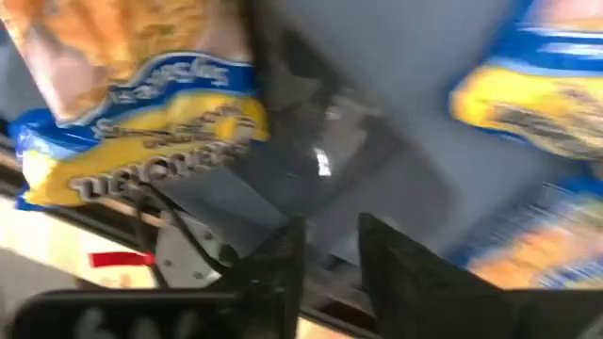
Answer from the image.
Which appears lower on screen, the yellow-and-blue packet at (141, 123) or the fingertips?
the fingertips
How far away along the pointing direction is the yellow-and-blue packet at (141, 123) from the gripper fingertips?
27 millimeters
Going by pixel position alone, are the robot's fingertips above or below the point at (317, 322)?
above
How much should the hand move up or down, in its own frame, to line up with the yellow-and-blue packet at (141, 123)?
32 millimeters up
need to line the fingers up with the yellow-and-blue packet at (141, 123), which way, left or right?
left
